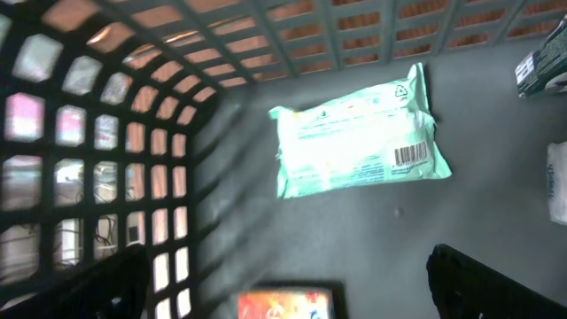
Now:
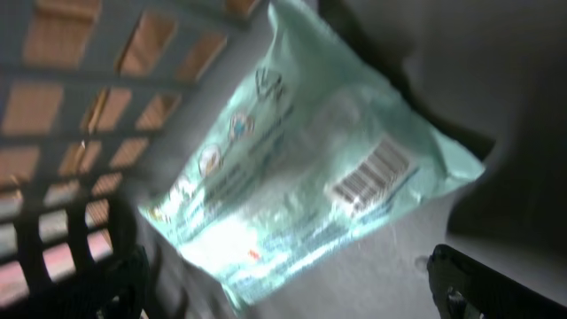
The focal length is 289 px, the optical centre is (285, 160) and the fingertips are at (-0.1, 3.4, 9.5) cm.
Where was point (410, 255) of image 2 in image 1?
[397, 204]
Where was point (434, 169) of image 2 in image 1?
[432, 166]
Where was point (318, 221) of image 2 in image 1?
[376, 161]
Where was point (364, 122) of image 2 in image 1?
[421, 130]
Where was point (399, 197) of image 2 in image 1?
[414, 169]
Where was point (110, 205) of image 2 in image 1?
[211, 96]
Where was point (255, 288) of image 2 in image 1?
[311, 184]
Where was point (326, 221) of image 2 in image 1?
[379, 163]
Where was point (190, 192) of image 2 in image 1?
[326, 115]
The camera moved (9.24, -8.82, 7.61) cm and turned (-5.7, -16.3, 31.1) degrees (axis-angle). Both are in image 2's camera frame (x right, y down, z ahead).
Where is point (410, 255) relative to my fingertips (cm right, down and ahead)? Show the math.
Same point in image 1: (397, 204)
Lens distortion: small
Corrected for the turn = (397, 204) rotated by (5.7, 16.3, -31.1) degrees = (503, 81)
Parallax in y = 81 − 255 = -174 px
Pixels from centre = 81 − 160 = -79 px
Depth = (focal length × move down − pixels from centre × move ahead) / parallax = (289 × (-8.82) − (-79) × 7.61) / (-174) = (-2548.98 − (-601.19)) / (-174) = -1947.79 / (-174) = 11.2 cm
Right of the camera = (x − centre x) × depth / focal length = (410 − 285) × 11.2 / 289 = 4.8 cm
Down from the camera = (y − centre y) × depth / focal length = (255 − 160) × 11.2 / 289 = 3.7 cm
Offset = (right, down, depth) − fingertips = (4.8, 3.7, 11.2) − (-0.1, 3.4, 9.5) = (4.9, 0.3, 1.7) cm
Between the fingers? maybe
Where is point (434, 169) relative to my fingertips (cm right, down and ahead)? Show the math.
Same point in image 1: (432, 166)
Lens distortion: small
Corrected for the turn = (432, 166) rotated by (5.7, 16.3, -31.1) degrees = (524, 16)
Parallax in y = 16 − 169 = -153 px
Pixels from centre = 16 − 160 = -144 px
Depth = (focal length × move down − pixels from centre × move ahead) / parallax = (289 × (-8.82) − (-144) × 7.61) / (-153) = (-2548.98 − (-1095.84)) / (-153) = -1453.14 / (-153) = 9.5 cm
Right of the camera = (x − centre x) × depth / focal length = (434 − 285) × 9.5 / 289 = 4.9 cm
Down from the camera = (y − centre y) × depth / focal length = (169 − 160) × 9.5 / 289 = 0.3 cm
Offset = (right, down, depth) − fingertips = (4.9, 0.3, 9.5) − (-0.1, 3.4, 9.5) = (5.0, -3.1, 0.0) cm
Between the fingers? no
